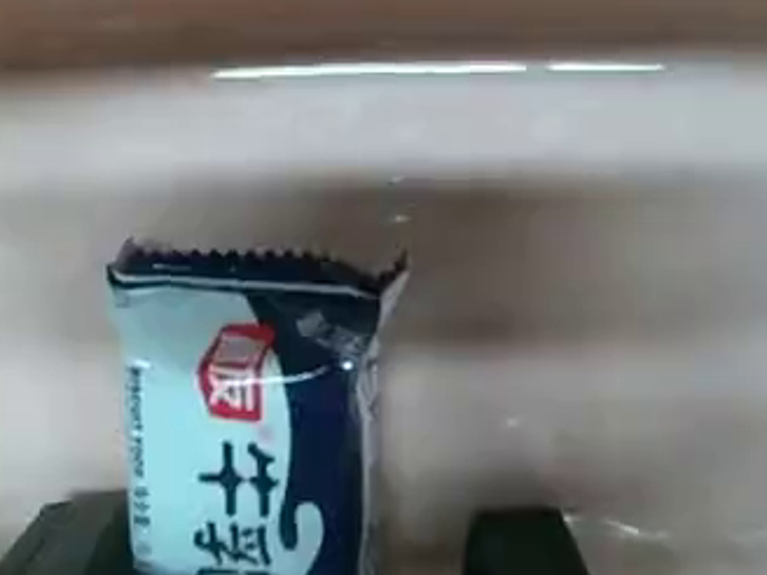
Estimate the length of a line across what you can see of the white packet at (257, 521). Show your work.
Actual size ≈ 3.9 cm
Edges: (129, 516), (369, 526)
Size in pixels = √((369 − 129)² + (526 − 516)²) = 240 px
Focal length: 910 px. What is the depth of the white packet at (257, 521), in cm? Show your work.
Distance from the camera = focal length × actual size ÷ size in pixels = 910 × 3.9 ÷ 240 = 14.8 cm
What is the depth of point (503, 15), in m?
0.143
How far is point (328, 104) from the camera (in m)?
0.153
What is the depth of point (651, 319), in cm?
15.4
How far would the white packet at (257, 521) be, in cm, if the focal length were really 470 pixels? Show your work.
Distance from the camera = focal length × actual size ÷ size in pixels = 470 × 3.9 ÷ 240 = 7.6 cm
